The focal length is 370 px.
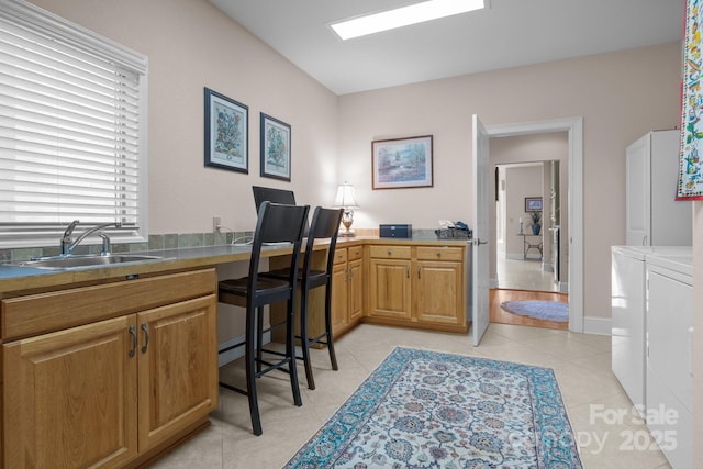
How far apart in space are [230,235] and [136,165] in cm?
83

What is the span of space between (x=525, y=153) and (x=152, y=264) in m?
5.99

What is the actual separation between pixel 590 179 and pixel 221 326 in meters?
3.47

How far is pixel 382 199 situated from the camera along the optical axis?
14.0 feet

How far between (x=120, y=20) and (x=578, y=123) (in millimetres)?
3675

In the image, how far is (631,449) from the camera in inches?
65.7

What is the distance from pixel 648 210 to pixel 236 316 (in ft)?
10.5

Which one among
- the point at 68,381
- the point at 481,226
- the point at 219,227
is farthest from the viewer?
the point at 481,226

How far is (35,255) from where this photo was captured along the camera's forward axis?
1.64 m

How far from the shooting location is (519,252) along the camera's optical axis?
377 inches

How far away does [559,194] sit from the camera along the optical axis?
6.15 metres

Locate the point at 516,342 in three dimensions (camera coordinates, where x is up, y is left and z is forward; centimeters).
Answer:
(-92, -142, 316)

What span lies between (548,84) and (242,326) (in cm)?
358

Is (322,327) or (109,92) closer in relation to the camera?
(109,92)

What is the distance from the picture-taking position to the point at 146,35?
2160 millimetres

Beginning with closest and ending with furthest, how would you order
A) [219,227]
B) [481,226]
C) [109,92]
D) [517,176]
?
1. [109,92]
2. [219,227]
3. [481,226]
4. [517,176]

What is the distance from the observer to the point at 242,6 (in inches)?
104

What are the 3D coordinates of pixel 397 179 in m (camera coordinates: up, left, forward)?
(0.62, -0.52, 4.19)

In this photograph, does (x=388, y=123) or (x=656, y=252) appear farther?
(x=388, y=123)

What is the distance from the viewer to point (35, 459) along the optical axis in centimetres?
110

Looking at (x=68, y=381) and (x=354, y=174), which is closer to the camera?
(x=68, y=381)

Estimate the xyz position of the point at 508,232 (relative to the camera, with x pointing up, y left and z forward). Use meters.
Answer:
(0.06, -4.10, 9.65)

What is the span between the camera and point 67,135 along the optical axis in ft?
5.97
